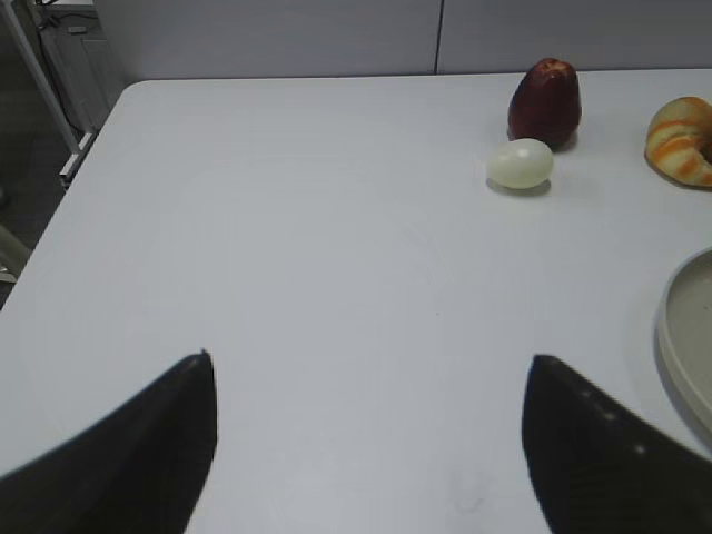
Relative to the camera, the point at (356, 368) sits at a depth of 15.4 in.
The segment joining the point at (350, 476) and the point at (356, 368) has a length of 3.0 in.
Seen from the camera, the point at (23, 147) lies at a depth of 65.6 in.
